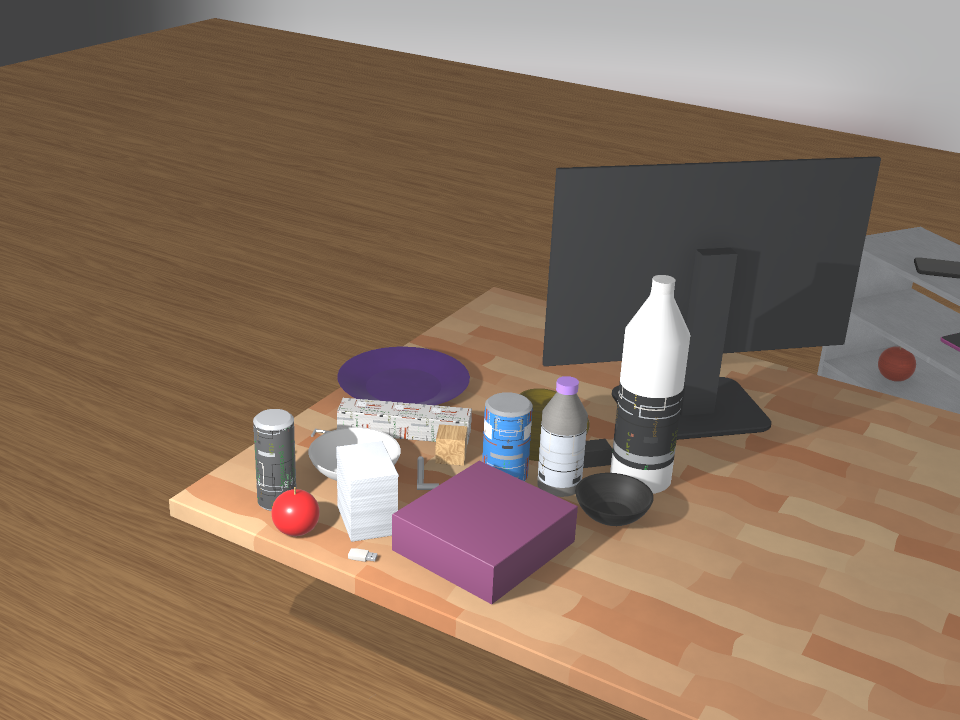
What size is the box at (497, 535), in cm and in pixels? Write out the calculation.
Real size: about 18.0 cm
Edges: (424, 495), (546, 562)
Apparent size = sqrt((546 - 424)^2 + (562 - 495)^2) = 139 px
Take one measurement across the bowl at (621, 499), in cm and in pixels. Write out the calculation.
Real size: about 10.3 cm
Edges: (577, 499), (653, 499)
Apparent size = 653 - 577 = 76 px
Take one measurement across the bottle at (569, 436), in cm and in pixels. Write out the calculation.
Real size: about 6.0 cm
Edges: (541, 434), (585, 438)
Apparent size = sqrt((585 - 541)^2 + (438 - 434)^2) = 44 px
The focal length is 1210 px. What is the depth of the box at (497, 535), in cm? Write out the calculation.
Distance = focal length * real size / apparent size = 1210 * 18.0 / 139 = 156.7 cm
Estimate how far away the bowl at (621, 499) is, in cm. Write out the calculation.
Distance = focal length * real size / apparent size = 1210 * 10.3 / 76 = 164.0 cm
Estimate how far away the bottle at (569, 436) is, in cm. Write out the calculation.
Distance = focal length * real size / apparent size = 1210 * 6.0 / 44 = 165.0 cm
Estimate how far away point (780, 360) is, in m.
3.571
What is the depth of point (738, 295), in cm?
184.4
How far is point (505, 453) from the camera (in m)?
1.675
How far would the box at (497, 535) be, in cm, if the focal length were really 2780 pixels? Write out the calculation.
Distance = focal length * real size / apparent size = 2780 * 18.0 / 139 = 360.0 cm
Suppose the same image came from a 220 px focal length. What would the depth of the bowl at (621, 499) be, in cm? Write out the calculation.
Distance = focal length * real size / apparent size = 220 * 10.3 / 76 = 29.8 cm
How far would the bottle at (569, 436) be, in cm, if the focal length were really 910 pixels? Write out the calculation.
Distance = focal length * real size / apparent size = 910 * 6.0 / 44 = 124.1 cm
